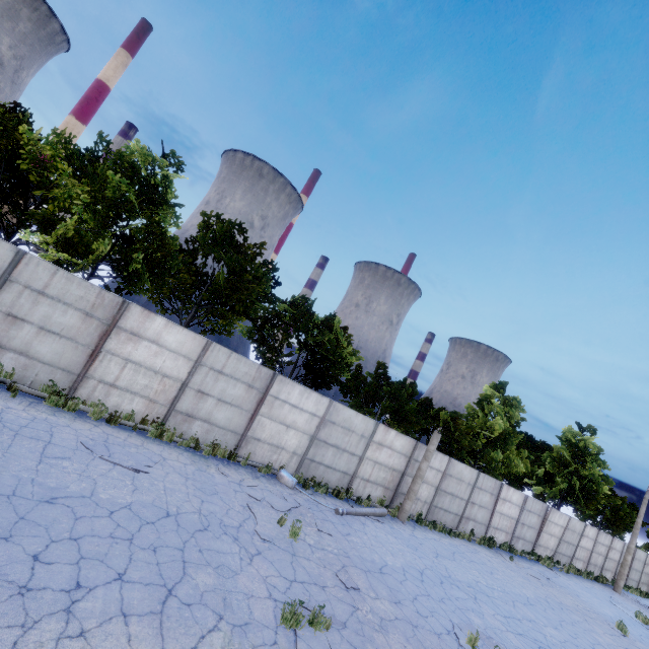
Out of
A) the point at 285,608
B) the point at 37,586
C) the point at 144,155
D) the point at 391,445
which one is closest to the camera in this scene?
the point at 37,586

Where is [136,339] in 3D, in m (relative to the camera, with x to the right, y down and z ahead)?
(-6.55, 0.51, 11.30)

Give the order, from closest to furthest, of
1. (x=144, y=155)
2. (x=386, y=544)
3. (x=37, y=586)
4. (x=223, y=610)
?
(x=37, y=586)
(x=223, y=610)
(x=386, y=544)
(x=144, y=155)

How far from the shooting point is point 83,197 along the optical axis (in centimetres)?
1288

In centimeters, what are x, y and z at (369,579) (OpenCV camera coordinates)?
(128, 722, 919)

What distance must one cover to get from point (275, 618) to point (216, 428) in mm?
7525

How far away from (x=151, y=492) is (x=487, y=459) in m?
23.4

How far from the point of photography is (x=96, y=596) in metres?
4.85

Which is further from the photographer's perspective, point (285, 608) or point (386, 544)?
point (386, 544)

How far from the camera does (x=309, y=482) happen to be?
1428cm

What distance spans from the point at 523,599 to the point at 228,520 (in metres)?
13.8

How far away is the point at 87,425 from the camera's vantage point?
9.70 metres

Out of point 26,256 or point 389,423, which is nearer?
point 26,256

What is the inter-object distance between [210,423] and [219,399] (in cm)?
99

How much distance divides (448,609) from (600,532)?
91.2 feet

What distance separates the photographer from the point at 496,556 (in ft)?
60.5

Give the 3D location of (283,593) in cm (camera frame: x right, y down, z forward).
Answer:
(-87, 572, 690)

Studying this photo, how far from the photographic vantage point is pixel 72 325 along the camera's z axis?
10.4 meters

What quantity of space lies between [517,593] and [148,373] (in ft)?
58.9

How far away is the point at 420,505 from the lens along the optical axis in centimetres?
1789

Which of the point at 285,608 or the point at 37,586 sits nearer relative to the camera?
the point at 37,586

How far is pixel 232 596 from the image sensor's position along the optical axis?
20.1ft

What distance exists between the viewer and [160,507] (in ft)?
25.1
